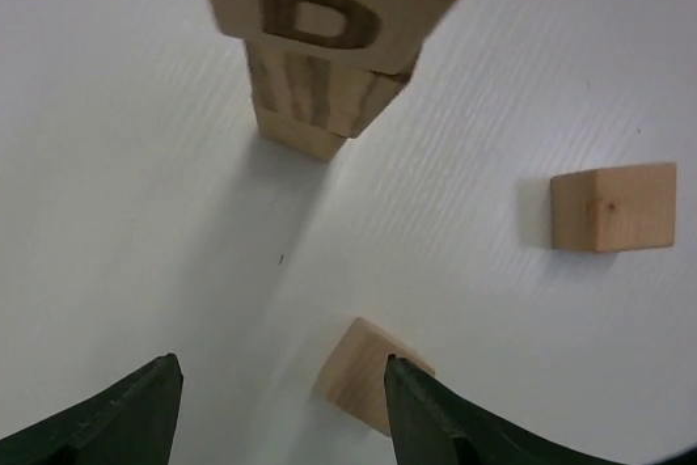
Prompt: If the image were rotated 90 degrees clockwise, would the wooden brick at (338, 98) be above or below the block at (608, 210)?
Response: Above.

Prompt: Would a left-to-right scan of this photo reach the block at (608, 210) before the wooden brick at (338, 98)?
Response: No.

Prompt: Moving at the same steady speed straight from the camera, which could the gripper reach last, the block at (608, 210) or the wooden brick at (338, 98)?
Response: The block.

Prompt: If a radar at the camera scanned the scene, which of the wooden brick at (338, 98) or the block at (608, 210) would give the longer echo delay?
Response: The block.

